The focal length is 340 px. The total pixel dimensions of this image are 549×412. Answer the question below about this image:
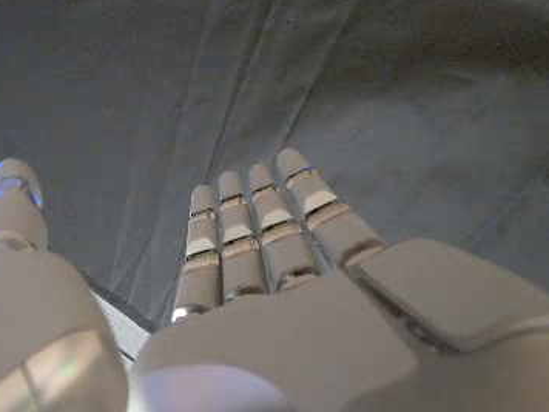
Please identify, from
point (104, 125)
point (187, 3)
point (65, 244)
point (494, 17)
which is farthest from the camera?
point (65, 244)

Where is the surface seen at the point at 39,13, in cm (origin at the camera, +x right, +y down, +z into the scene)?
(-47.6, -36.4, 62.0)

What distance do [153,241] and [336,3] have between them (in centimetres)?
50.5

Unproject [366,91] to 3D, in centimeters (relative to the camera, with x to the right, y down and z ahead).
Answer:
(12.0, -14.6, 53.0)

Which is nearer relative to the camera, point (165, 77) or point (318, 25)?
point (318, 25)

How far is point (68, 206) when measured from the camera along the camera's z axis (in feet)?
2.424

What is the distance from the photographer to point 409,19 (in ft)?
1.642

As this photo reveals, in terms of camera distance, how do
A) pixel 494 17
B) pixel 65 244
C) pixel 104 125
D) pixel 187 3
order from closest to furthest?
pixel 494 17, pixel 187 3, pixel 104 125, pixel 65 244

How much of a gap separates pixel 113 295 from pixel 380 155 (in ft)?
2.134

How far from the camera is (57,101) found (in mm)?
666

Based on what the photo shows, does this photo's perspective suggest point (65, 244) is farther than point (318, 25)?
Yes

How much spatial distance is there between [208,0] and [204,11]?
16 mm

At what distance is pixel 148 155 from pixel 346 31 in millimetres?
384

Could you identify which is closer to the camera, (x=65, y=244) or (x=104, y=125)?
(x=104, y=125)

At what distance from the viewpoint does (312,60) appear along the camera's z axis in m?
0.533

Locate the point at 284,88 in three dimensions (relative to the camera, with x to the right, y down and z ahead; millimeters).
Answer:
(10, -165, 552)

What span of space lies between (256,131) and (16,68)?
579mm

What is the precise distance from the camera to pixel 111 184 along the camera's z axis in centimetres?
69.0

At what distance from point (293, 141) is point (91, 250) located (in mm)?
544

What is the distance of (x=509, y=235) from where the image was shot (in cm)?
54.4

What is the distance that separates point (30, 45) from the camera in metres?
0.646

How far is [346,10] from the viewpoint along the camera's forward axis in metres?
0.509

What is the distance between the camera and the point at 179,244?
2.245 feet
